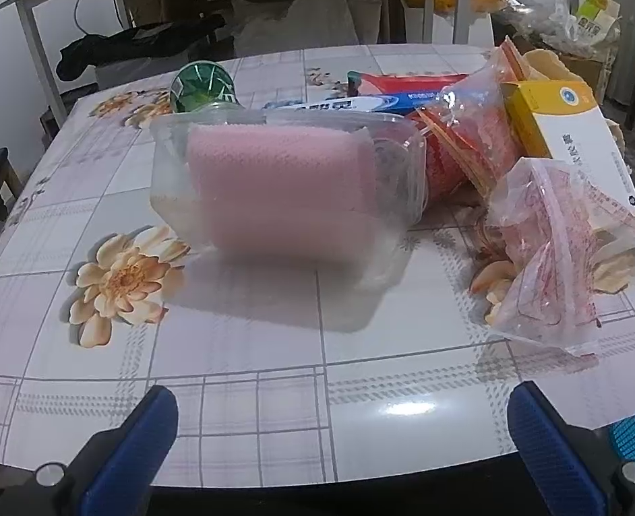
Operator: Relative to the spot at pixel (558, 279), how far back does the spot at pixel (136, 92) sit? Roughly is fine. Reply in plain English.
Robot: Around 38cm, I think.
Operator: Give me the depth of the spot at pixel (583, 368). Roughly is fine. Reply in plain English.
Robot: 19cm, roughly.
Operator: What's the range from the camera to the spot at pixel (34, 194)? Roughly is fine. Reply in plain English.
Robot: Estimated at 38cm.
Operator: Depth estimate for the spot at pixel (199, 55), please. Roughly is fine. Reply in plain English.
Robot: 109cm.
Operator: Tell me the distance from the viewpoint to the spot at pixel (528, 16). Roughly is fine. Reply in plain English.
Robot: I'd estimate 132cm.
Operator: Quick check: how far is the spot at pixel (136, 92) from the spot at pixel (34, 194)? Roughly is fine. Reply in plain English.
Robot: About 27cm, straight-line.
